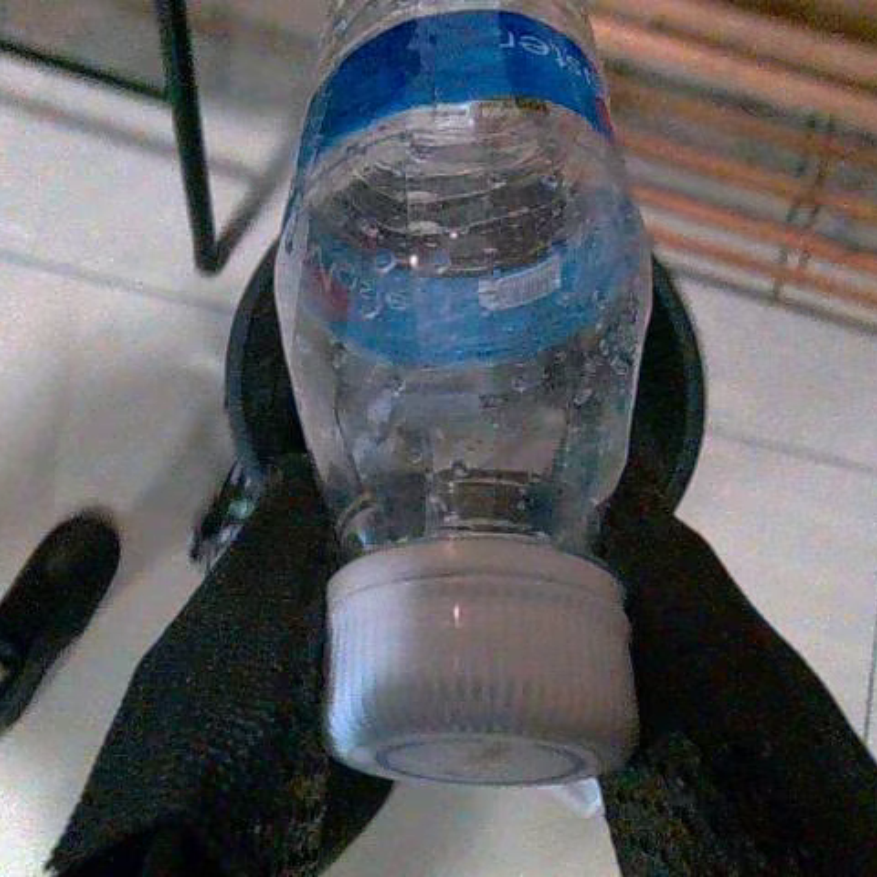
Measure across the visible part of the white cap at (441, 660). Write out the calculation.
Actual size ≈ 2.7 cm
Edge pixels: (327, 660), (631, 660)
Apparent size = 631 - 327 = 304 px
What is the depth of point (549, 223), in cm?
8.4
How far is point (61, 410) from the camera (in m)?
0.62
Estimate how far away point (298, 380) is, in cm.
8.7
